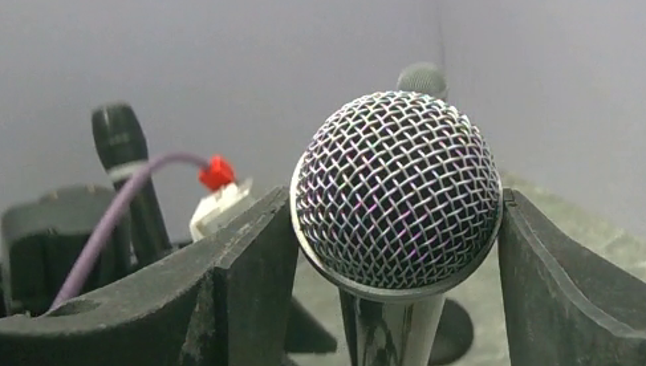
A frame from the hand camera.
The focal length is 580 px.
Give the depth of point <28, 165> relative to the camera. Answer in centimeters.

Approximately 69.1 cm

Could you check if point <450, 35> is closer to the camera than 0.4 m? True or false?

False

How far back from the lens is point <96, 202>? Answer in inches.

Approximately 15.7 in

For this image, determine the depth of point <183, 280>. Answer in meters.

Approximately 0.092 m

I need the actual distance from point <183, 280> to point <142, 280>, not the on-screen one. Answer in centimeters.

Approximately 0.6 cm

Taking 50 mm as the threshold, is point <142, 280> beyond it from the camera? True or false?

True

